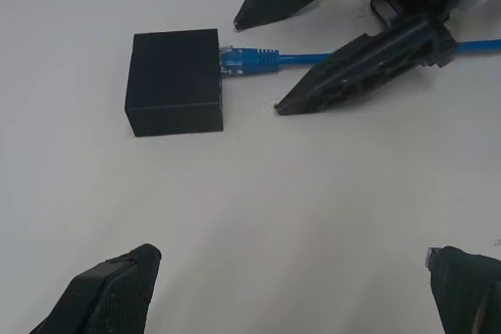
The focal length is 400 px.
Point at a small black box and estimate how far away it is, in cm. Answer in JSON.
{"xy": [173, 97], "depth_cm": 18.0}
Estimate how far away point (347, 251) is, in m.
0.16
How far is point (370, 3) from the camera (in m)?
0.23
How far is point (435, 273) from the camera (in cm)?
9.6
